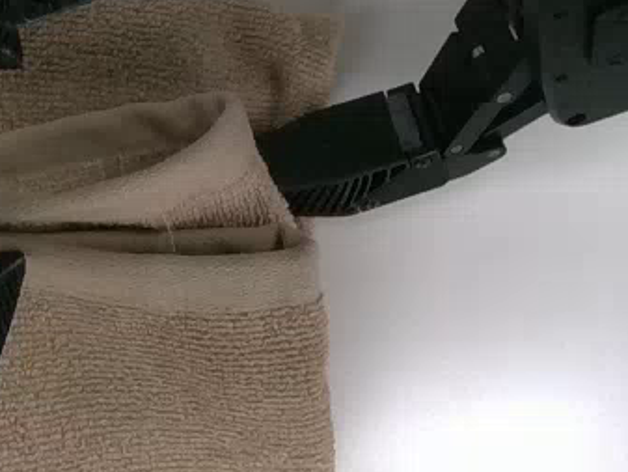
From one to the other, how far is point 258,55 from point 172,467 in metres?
0.152

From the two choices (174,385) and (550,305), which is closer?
(174,385)

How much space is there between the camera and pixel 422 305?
29.9 cm

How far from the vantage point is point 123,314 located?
0.254 m

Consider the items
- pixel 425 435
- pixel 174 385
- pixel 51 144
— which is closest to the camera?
pixel 51 144

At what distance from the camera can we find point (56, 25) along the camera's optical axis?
0.744ft

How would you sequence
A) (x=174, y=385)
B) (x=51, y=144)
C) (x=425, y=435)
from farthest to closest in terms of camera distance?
(x=425, y=435) → (x=174, y=385) → (x=51, y=144)

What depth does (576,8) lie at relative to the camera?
157 millimetres

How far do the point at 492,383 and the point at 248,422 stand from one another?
4.31 inches

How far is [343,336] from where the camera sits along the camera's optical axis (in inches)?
11.46

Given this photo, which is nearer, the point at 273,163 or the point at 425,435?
the point at 273,163

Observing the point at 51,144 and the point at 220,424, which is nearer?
the point at 51,144

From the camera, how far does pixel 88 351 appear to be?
253 mm

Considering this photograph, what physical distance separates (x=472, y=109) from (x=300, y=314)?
0.099 metres

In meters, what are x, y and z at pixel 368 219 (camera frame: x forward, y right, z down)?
(0.281, 0.020, -0.007)

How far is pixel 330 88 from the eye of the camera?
0.261 m

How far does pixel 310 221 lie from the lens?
0.272m

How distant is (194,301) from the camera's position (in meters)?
0.257

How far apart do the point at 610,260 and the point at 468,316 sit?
0.233ft

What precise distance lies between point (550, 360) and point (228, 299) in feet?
0.502

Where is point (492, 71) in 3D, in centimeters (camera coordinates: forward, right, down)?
(20.5, 5.0, -4.6)

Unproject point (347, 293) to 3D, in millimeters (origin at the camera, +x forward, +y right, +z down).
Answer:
(286, 12, 22)

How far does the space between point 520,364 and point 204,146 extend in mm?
175
